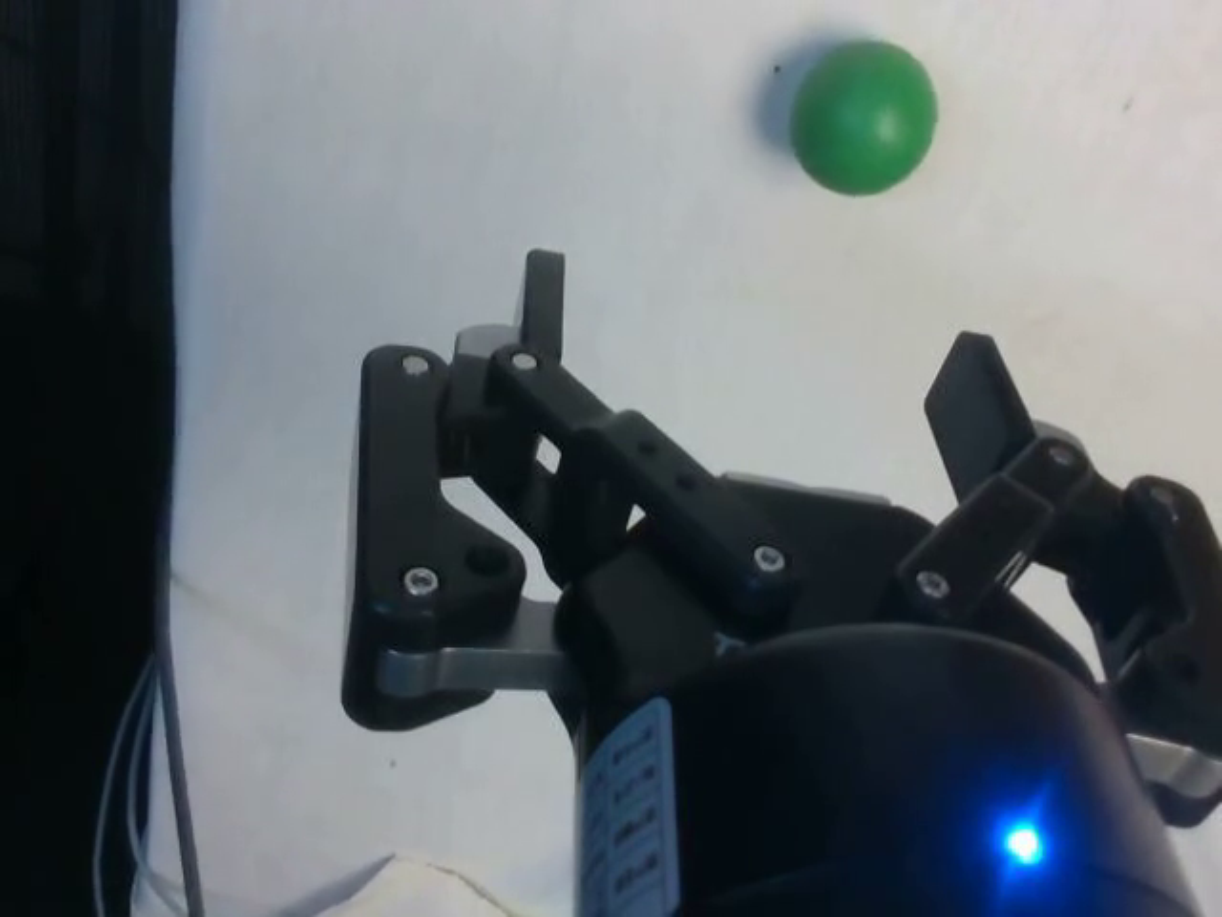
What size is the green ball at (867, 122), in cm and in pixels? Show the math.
True size ≈ 4.2 cm
Opposite edges: (813, 68), (913, 168)
Apparent size = sqrt((913 - 813)^2 + (168 - 68)^2) = 141 px
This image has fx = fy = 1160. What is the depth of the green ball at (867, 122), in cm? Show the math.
Distance from the camera = focal length * true size / apparent size = 1160 * 4.2 / 141 = 34.6 cm
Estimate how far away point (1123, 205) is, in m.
0.40
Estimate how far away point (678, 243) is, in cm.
40.9
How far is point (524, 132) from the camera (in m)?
0.38
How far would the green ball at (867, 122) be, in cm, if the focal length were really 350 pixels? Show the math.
Distance from the camera = focal length * true size / apparent size = 350 * 4.2 / 141 = 10.4 cm
